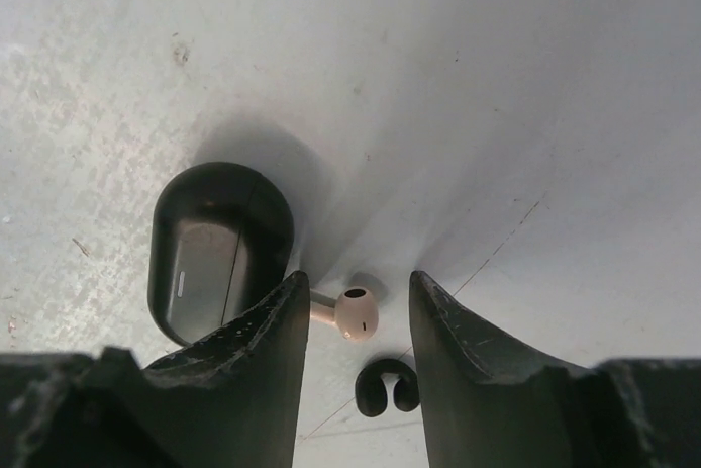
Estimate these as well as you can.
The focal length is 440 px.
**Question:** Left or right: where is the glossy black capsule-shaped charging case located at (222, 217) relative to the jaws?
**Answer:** My answer: left.

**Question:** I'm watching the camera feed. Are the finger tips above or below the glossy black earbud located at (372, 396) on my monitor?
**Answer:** The finger tips appear above the glossy black earbud located at (372, 396) in the camera image.

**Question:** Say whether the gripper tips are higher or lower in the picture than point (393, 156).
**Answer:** The gripper tips are lower in the picture.

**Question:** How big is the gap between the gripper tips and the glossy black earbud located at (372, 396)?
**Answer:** It's 5.2 cm.

